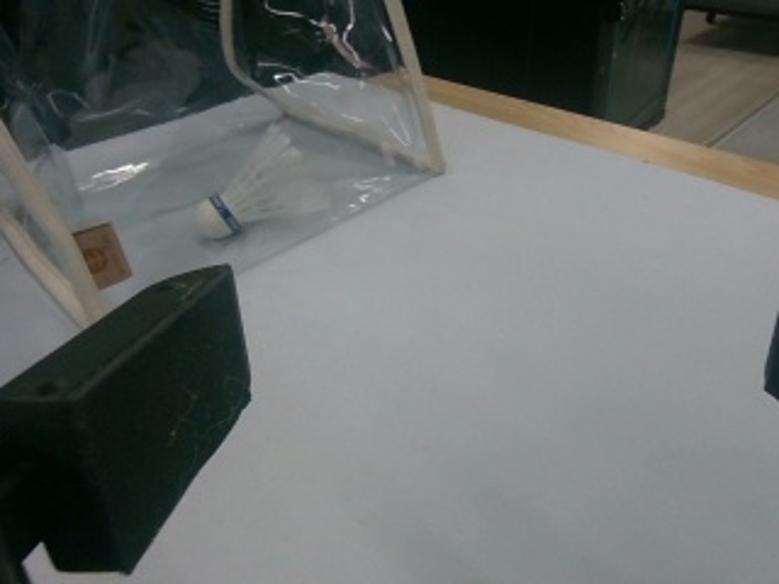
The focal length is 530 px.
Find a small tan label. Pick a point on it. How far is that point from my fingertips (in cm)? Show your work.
Where the fingertips would meet: at (510, 322), depth: about 11.2 cm
Small tan label: at (101, 254), depth: about 25.7 cm
Ahead = object depth - fingertip depth = 25.7 - 11.2 = 14.5 cm
Right of the fingertips: about -18.9 cm
Down from the fingertips: about -2.5 cm
Distance = sqrt(ahead^2 + right^2 + down^2) = sqrt(14.5^2 + (-18.9)^2 + (-2.5)^2) = 24.0 cm
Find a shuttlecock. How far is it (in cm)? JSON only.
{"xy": [247, 193], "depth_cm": 34.6}
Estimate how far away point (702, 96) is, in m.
2.487
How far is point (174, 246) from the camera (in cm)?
33.9
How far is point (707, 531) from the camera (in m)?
0.184
